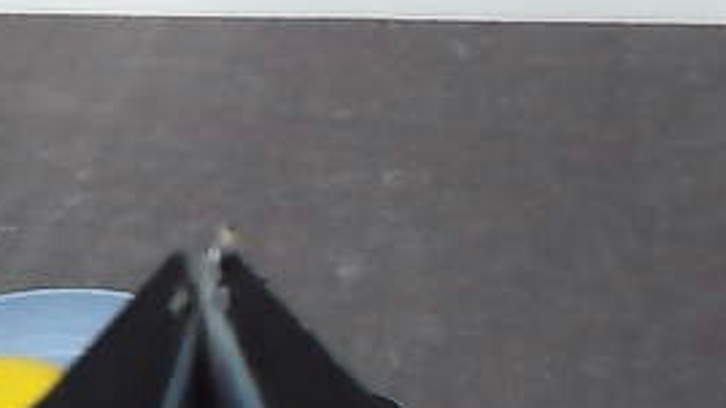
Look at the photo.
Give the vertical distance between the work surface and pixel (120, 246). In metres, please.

0.000 m

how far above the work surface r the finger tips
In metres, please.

0.276 m

